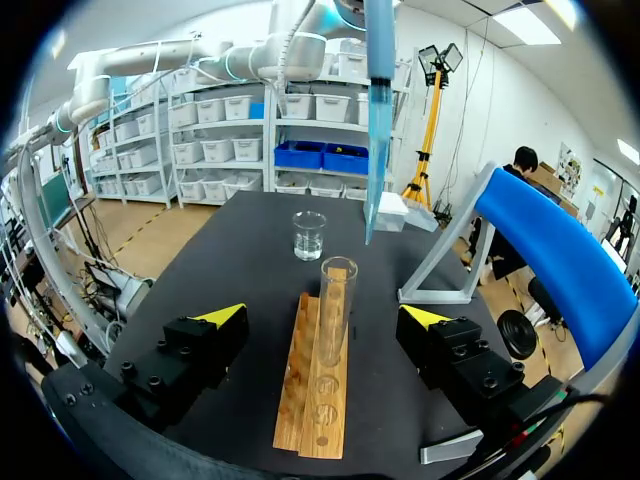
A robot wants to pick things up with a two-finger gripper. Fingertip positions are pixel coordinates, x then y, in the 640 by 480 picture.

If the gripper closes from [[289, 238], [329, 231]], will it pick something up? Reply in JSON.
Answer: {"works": true}

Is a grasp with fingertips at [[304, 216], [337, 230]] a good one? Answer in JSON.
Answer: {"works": false, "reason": "slips"}

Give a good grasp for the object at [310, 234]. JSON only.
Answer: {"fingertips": [[287, 231], [329, 233]]}

